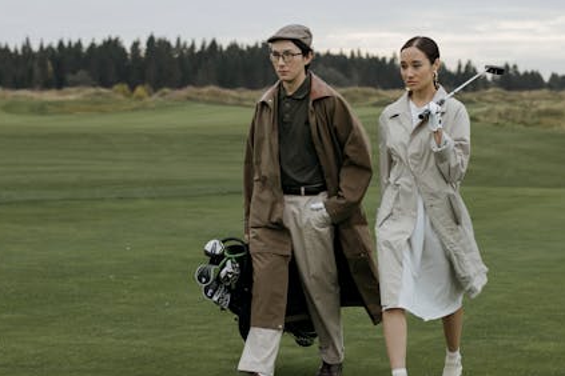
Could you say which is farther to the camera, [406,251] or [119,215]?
[119,215]

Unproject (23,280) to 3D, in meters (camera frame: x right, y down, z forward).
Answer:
(-2.88, 1.03, 13.17)

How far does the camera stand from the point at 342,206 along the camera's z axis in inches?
311

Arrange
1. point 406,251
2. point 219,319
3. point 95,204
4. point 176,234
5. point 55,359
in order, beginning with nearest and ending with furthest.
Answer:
1. point 406,251
2. point 55,359
3. point 219,319
4. point 176,234
5. point 95,204

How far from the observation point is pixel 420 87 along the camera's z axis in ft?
24.8

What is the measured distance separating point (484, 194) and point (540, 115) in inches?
1499

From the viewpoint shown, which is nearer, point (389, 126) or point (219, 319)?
point (389, 126)

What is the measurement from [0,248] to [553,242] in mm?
8154

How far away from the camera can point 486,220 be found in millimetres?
21450

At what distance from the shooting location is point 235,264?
8038 mm

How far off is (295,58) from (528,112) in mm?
59613

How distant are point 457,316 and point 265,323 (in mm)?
1307

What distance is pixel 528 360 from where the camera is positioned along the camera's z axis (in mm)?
8870

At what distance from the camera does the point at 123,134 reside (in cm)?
4457

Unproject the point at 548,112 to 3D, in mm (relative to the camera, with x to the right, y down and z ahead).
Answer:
(14746, -4188, 65051)

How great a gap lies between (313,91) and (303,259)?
3.78 ft

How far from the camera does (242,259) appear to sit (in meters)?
8.10

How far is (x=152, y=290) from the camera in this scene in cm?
1257

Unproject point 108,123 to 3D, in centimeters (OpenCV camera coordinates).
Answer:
(-878, -328, 5992)

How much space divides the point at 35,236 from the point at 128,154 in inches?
838

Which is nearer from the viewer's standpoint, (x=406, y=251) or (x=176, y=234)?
(x=406, y=251)

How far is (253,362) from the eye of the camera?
7.70m

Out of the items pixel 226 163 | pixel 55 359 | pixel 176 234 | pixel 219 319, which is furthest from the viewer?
pixel 226 163
